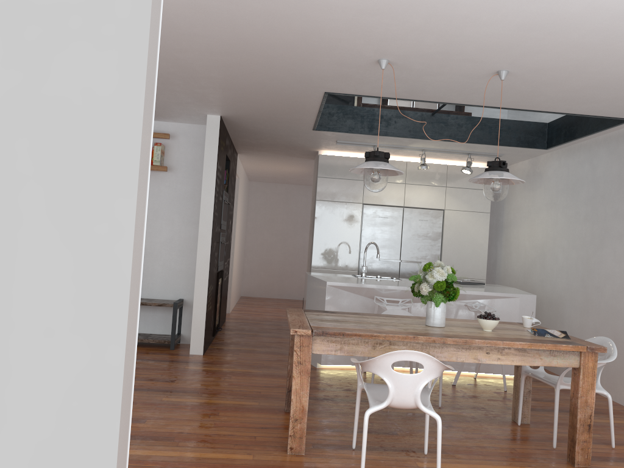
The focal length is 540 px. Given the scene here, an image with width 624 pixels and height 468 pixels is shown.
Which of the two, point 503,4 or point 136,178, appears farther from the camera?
point 503,4

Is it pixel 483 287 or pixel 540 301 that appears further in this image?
pixel 540 301

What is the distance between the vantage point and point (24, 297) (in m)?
1.22

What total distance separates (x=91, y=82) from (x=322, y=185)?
6.06 meters

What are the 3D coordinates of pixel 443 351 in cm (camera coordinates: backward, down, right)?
(-322, 70, 78)

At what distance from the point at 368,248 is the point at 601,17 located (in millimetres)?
4734

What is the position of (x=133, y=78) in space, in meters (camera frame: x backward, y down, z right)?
(-1.24, -0.36, -0.41)

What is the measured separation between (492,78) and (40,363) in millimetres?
3576

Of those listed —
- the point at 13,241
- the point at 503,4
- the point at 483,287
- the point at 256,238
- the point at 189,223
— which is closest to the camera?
the point at 13,241

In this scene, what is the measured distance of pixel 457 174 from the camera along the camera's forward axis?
7.38 metres

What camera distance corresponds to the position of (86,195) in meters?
1.23

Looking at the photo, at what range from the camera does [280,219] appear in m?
11.8

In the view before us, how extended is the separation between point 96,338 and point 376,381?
13.5 ft

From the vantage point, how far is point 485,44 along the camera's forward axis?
327 cm

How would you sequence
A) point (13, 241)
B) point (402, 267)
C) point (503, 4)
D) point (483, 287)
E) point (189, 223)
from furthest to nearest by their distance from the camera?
point (402, 267) → point (189, 223) → point (483, 287) → point (503, 4) → point (13, 241)

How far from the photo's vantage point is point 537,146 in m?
6.19

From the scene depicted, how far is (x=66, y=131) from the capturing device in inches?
48.4

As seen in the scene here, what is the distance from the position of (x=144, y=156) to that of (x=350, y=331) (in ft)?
6.91

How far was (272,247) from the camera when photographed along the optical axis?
11.8 metres

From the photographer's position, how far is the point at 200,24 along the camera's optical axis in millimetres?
3269

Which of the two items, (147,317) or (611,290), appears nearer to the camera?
(611,290)

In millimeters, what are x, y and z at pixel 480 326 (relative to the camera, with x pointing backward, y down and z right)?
(-3766, 648, 1174)

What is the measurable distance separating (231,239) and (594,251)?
542 cm
